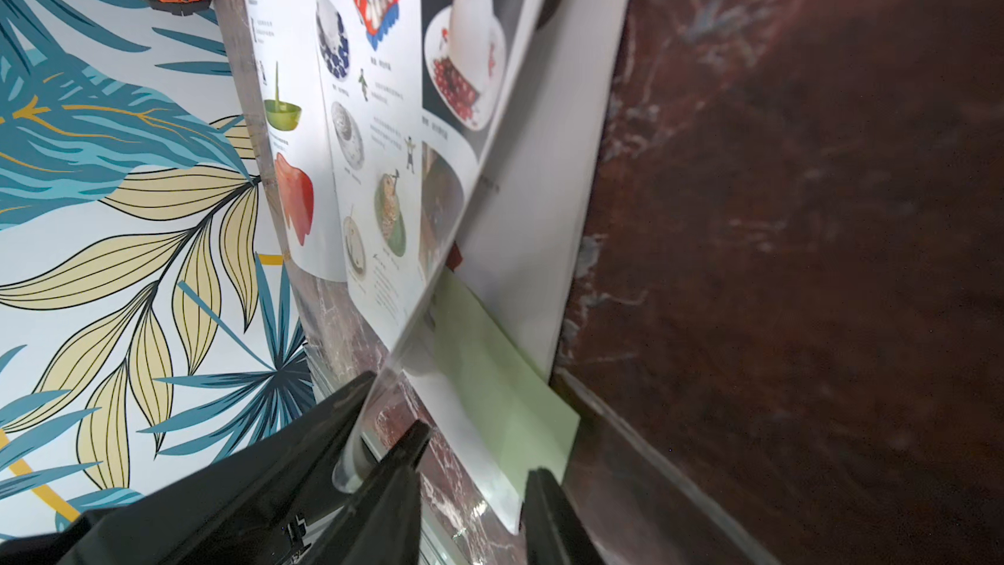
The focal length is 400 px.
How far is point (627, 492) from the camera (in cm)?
9.6
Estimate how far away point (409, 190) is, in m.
0.15
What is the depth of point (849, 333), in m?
0.05
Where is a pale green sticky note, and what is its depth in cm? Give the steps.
Pixel: (525, 420)
Endpoints: (434, 295), (562, 474)
Size in the image = √((562 - 434)² + (474 - 295)²) = 220 px
Actual size ≈ 7.4 cm
Distance = focal length · actual size / size in the image = 400 · 7.4 / 220 = 13.5 cm
